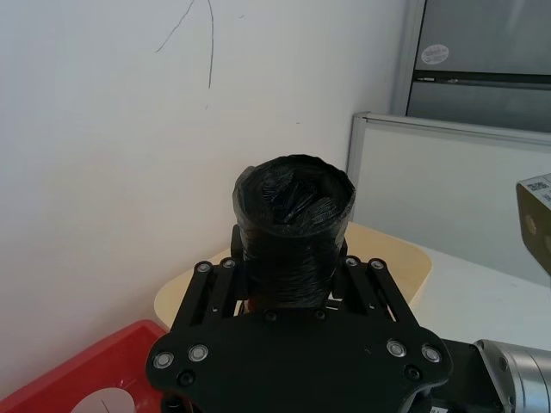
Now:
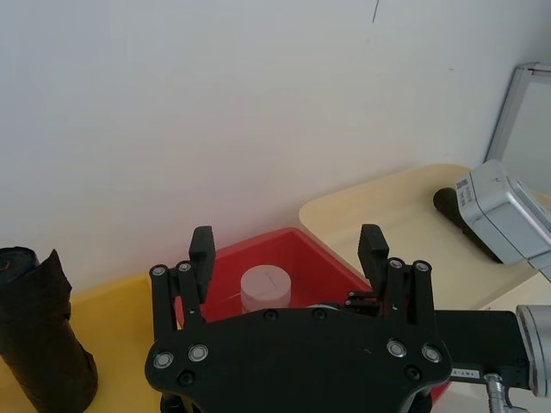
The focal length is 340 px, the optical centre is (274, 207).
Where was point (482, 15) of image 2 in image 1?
[316, 75]
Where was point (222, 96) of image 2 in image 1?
[18, 189]
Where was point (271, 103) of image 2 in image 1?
[94, 185]
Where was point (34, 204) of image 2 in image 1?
out of view
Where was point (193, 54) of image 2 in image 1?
out of view
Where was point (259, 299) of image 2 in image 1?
out of view
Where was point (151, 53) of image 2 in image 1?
out of view
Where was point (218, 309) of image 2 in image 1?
out of view
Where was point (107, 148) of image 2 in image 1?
out of view
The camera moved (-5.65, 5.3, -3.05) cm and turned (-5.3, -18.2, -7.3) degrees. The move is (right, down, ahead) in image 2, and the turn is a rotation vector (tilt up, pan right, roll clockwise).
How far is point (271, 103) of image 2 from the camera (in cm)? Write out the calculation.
Match in image 1: (94, 185)
Lens distortion: small
Without the rotation = (94, 185) rotated by (5.3, 18.2, 7.3) degrees = (220, 143)
Disparity in x = 220 − 271 = -51 px
Pixels from centre = 220 − 274 = -54 px
Depth = (focal length × move right − pixels from centre × move ahead) ÷ disparity = (340 × (-5.65) − (-54) × (-3.05)) ÷ (-51) = (-1921 − 164.7) ÷ (-51) = -2085.7 ÷ (-51) = 40.9 cm
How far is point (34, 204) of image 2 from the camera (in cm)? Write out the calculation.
Match in image 1: out of view, so can't triangulate
Estimated depth ≈ 30.3 cm
